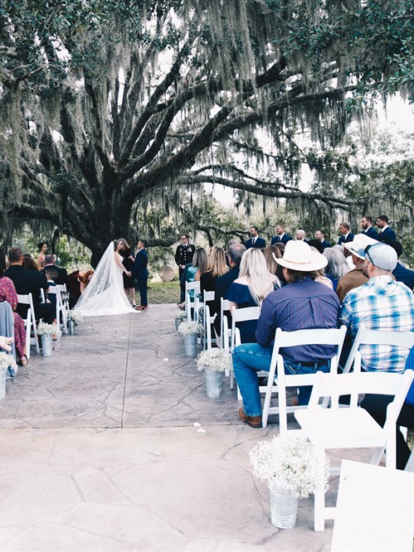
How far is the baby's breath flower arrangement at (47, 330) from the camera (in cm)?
688.3
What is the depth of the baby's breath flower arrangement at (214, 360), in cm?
473.4
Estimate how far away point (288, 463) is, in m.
2.650
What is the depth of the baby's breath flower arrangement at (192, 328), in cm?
653.1
